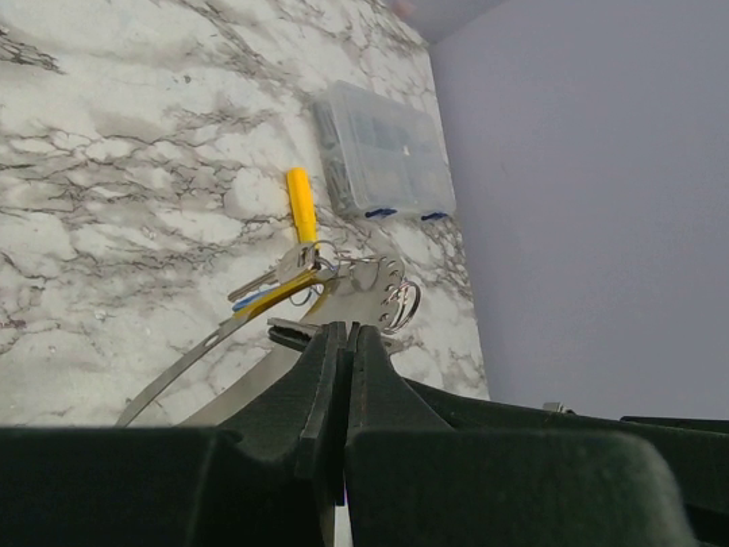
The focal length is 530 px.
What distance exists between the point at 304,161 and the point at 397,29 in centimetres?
37.5

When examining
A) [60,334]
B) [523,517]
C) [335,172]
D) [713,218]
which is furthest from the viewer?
[713,218]

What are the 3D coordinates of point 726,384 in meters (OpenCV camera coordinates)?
(0.411, 0.126, 0.587)

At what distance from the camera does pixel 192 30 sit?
451 millimetres

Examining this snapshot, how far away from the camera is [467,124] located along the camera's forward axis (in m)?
0.827

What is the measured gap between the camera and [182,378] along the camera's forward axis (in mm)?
364

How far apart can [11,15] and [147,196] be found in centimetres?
13.5

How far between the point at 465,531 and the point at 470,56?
35.45 inches

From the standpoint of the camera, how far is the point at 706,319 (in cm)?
60.6

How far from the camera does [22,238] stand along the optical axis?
30.5cm

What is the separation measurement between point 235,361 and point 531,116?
580 mm

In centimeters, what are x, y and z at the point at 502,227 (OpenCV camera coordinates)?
(20.3, -6.7, 77.2)

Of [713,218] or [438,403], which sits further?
[713,218]

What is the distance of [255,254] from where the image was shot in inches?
17.50

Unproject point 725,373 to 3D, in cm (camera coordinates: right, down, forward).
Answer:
(41.1, 11.4, 58.9)

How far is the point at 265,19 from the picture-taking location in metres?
0.535

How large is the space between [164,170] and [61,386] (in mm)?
170

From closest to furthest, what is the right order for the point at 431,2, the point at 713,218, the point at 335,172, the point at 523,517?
the point at 523,517 < the point at 335,172 < the point at 713,218 < the point at 431,2

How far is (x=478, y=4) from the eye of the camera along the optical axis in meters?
0.810

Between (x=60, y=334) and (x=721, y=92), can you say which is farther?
(x=721, y=92)

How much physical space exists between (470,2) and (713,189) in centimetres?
44.8

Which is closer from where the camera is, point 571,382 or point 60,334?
point 60,334

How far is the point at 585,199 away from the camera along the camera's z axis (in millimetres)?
705
